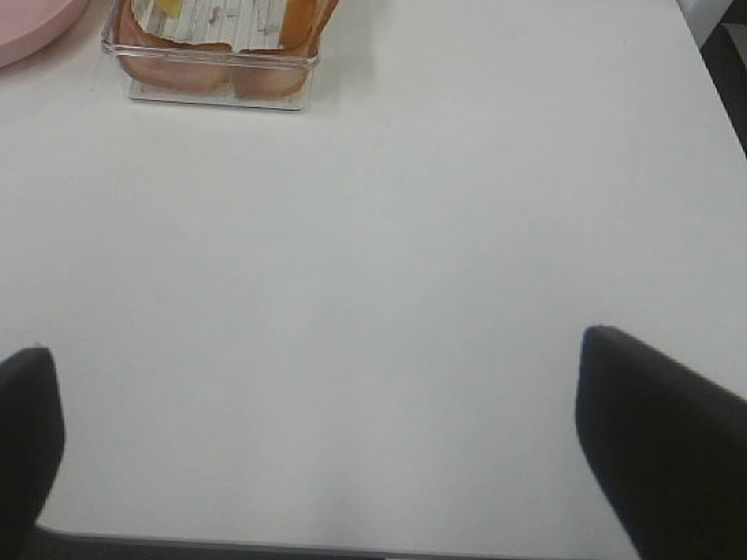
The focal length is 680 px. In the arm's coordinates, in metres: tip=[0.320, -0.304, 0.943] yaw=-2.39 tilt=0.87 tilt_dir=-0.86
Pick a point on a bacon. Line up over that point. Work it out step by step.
Bacon: at (207, 59)
Going straight down, the gripper lands at: (273, 508)
Gap right in the image ≈ -0.047 m
Gap up in the image ≈ 0.252 m
Image right, in the arm's axes = (cos(yaw), sin(yaw)) = (cos(-2.39), sin(-2.39)) = (-0.731, -0.683)
Image up, in the arm's axes = (-sin(yaw), cos(yaw)) = (0.683, -0.731)
Move = gap right * image right + gap up * image up = -0.047 * (-0.731, -0.683) + 0.252 * (0.683, -0.731) = (0.206, -0.152) m
Target = tip + move = (0.320, -0.304) + (0.206, -0.152) = (0.526, -0.456) m
Distance to move = sqrt(0.206^2 + (-0.152)^2) = 0.256 m
Lined up before moving (within 0.02 m)? 0.256 >= 0.02, so no
